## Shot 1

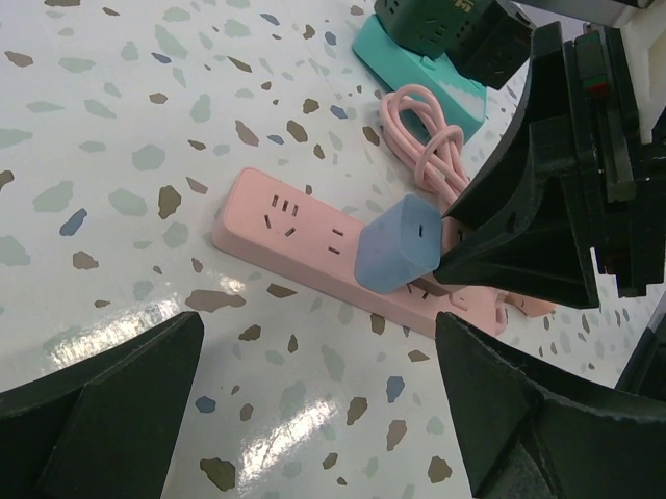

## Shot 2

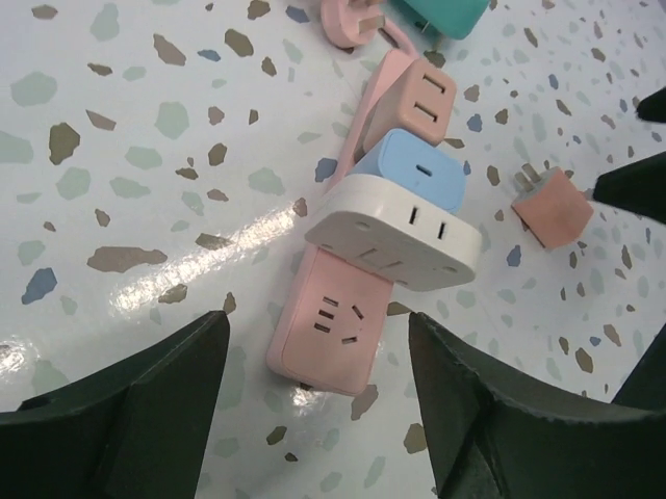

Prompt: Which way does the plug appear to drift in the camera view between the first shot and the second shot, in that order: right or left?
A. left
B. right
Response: B

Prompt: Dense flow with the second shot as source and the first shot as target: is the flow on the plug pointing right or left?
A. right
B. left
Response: B

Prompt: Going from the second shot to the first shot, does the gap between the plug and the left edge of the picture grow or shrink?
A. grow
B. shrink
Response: B

